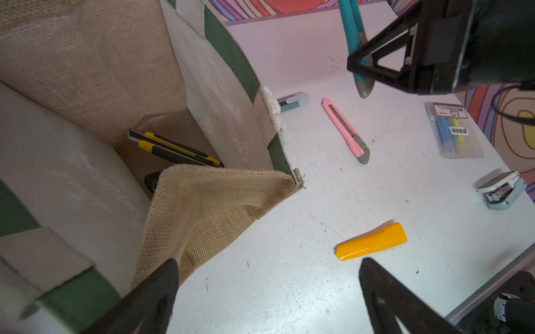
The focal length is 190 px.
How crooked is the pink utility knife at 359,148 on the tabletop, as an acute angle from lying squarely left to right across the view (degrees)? ~62 degrees
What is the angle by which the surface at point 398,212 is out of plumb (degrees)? ~90 degrees
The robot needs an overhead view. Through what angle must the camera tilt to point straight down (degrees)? ~20 degrees
